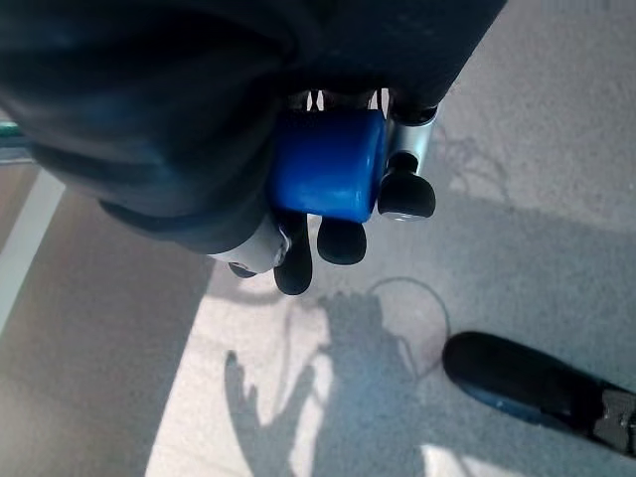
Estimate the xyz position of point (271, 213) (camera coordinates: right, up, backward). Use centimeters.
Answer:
(-0.9, 1.1, -8.9)

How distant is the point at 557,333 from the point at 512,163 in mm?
213

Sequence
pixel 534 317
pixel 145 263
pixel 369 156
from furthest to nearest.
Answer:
1. pixel 145 263
2. pixel 534 317
3. pixel 369 156

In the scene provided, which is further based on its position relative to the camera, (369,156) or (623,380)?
(623,380)

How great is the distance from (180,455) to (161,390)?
0.09m

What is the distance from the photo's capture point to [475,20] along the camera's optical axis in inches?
2.43

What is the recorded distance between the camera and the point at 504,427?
0.34 metres

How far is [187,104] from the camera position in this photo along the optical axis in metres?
0.04

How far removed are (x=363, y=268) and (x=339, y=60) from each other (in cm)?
36.0

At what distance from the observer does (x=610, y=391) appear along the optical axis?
0.986ft

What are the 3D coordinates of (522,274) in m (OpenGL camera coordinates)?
(0.261, -0.026, -0.373)

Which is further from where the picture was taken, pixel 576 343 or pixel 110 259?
pixel 110 259

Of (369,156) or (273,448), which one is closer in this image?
(369,156)

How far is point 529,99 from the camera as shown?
0.42m

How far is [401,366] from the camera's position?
0.38 m

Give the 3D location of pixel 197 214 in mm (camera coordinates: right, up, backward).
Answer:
(-22, 8, -65)

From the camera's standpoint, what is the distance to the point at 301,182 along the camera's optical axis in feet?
0.27

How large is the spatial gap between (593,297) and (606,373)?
81 millimetres

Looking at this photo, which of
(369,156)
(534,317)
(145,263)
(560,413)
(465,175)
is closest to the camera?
(369,156)

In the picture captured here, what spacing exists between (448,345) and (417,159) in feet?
1.03

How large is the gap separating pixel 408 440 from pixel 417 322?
13.3 centimetres

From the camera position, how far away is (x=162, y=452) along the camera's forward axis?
40.6cm

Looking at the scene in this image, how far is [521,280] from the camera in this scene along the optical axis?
372 millimetres
